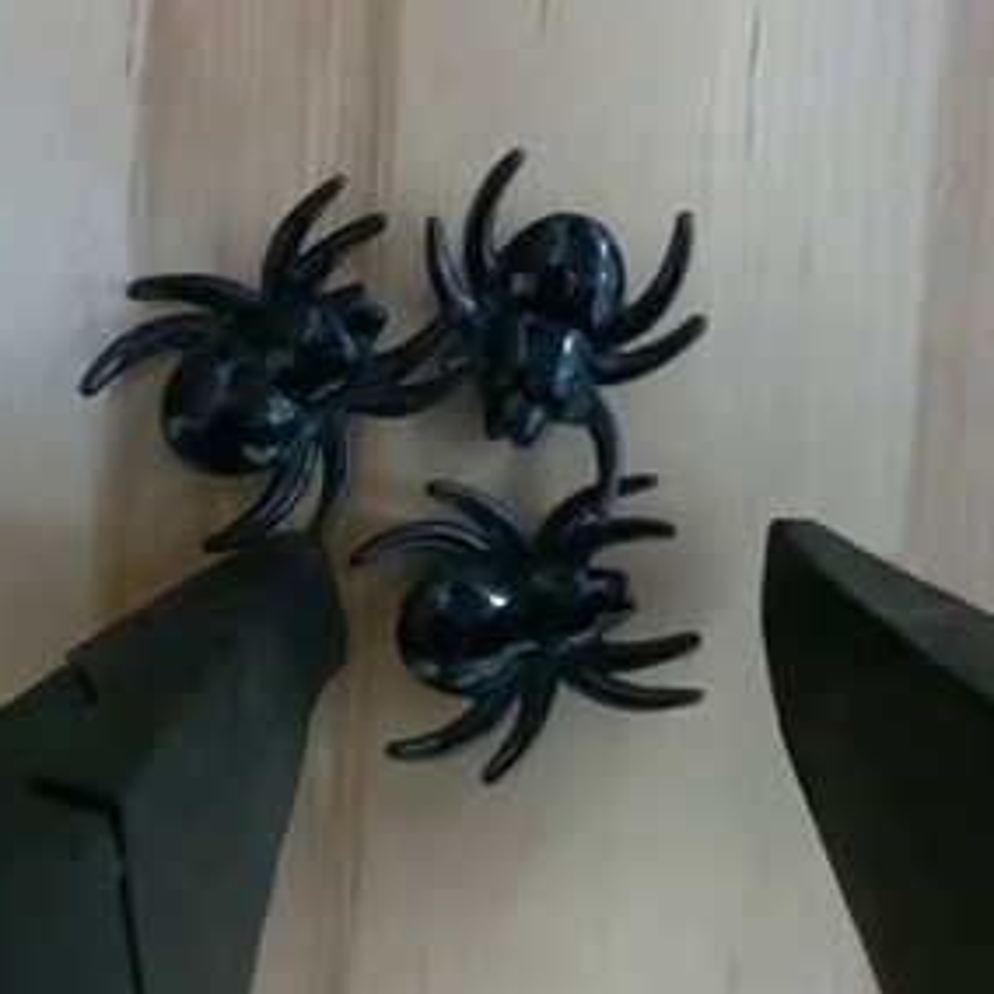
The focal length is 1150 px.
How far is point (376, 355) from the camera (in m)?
0.10
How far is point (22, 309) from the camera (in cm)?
9.6
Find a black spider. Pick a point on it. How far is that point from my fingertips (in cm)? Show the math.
Where the fingertips would meet: pixel (565, 595), depth: about 10.9 cm
Black spider: pixel (271, 383), depth: about 9.7 cm
Forward = object depth - fingertip depth = 9.7 - 10.9 = -1.2 cm
Right of the fingertips: about -2.6 cm
Down from the fingertips: about -2.0 cm
Distance = sqrt(forward^2 + right^2 + down^2) = sqrt((-1.2)^2 + (-2.6)^2 + (-2.0)^2) = 3.5 cm
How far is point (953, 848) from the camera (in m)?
0.07
